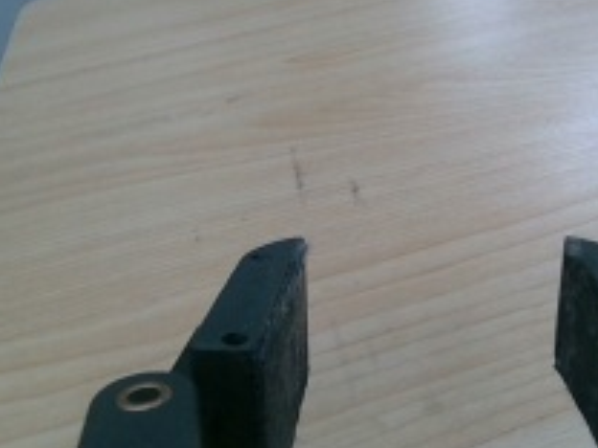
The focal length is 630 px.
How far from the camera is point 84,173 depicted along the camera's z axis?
294 millimetres

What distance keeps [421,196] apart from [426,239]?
2.4 centimetres

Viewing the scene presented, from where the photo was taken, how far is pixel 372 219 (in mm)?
236

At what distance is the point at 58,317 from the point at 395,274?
0.119m

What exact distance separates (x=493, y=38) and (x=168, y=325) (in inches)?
8.74

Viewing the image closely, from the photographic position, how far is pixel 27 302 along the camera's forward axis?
0.238 m

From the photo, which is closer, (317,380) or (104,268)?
(317,380)

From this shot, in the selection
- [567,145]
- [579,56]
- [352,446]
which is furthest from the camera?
[579,56]

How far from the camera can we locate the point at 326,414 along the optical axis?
0.584 feet

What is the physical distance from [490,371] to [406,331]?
0.029 meters

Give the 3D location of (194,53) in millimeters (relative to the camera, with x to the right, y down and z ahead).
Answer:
(-58, -96, 365)

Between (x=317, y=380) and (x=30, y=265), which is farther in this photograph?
(x=30, y=265)

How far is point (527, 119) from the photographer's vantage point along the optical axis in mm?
264

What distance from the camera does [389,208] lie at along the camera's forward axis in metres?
0.238

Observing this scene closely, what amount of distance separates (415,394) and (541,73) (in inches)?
7.26

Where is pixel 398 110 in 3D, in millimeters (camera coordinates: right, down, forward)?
(46, -52, 286)

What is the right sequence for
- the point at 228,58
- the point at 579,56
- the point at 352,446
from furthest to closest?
the point at 228,58
the point at 579,56
the point at 352,446

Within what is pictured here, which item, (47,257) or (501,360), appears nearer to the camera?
(501,360)

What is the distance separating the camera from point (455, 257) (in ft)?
0.698

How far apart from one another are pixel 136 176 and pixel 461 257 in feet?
0.490

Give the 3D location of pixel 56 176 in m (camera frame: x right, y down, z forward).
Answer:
(-0.108, -0.021, 0.296)

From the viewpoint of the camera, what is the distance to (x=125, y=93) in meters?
0.344

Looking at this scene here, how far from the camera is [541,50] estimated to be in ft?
0.993
